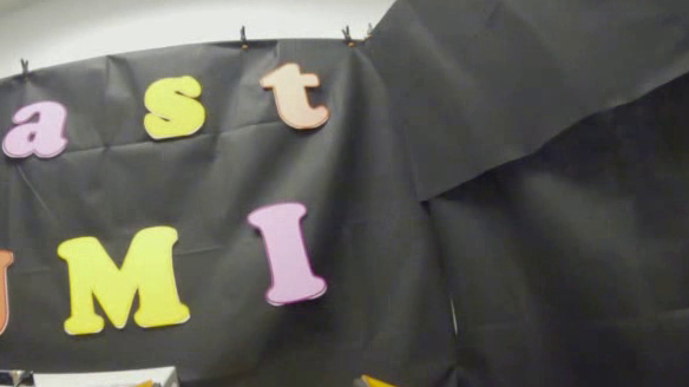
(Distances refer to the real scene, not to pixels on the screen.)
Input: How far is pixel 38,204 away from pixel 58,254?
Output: Just about 196 millimeters.
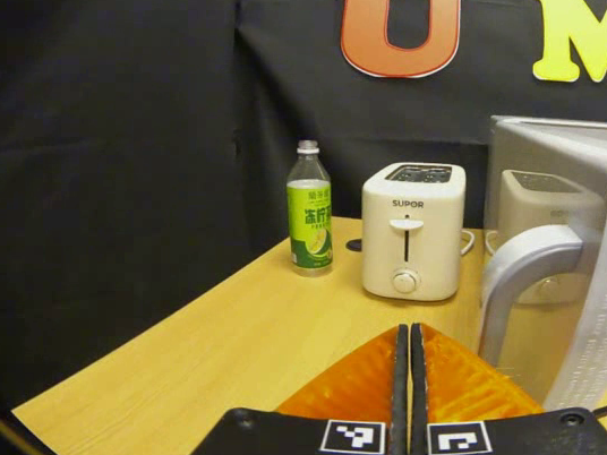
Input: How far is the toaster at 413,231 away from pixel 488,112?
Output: Just about 442 millimeters.
